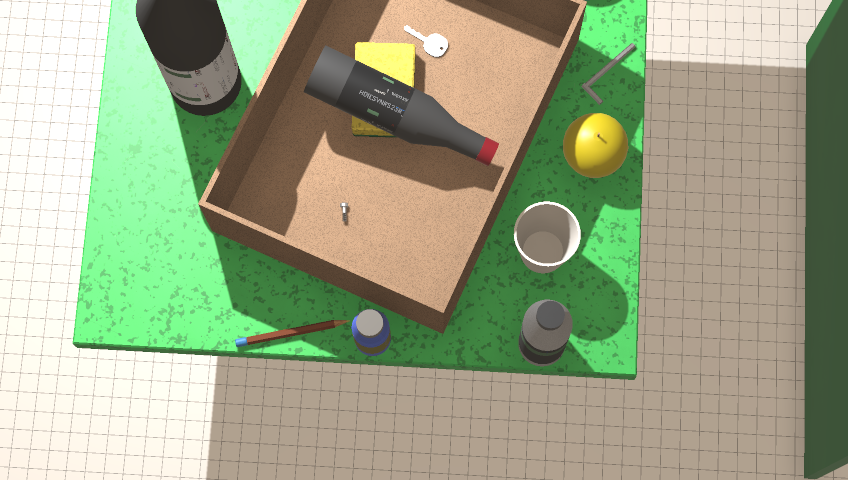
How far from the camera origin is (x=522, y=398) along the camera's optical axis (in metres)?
2.745

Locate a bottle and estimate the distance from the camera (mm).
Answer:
(545, 332), 1815 mm

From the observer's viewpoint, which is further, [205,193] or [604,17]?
[604,17]

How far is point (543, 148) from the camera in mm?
2013

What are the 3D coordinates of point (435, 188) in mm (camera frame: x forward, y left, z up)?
(1999, -14, 61)

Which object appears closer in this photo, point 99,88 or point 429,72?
point 429,72

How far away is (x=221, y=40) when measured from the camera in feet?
6.126

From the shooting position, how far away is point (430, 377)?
2.755m

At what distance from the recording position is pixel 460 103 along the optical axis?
2025 mm

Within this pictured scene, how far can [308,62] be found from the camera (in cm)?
204.0

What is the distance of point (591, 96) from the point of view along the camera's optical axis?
79.75 inches

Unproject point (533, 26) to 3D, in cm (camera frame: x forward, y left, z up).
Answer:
(204.9, -13.3, 26.0)

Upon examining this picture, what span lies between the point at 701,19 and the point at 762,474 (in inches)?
30.91

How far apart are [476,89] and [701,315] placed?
898mm

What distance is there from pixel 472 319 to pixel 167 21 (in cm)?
49.6

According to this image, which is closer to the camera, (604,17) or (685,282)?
(604,17)

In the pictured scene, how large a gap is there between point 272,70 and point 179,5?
0.183 m

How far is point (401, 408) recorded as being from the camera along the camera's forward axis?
274.3cm
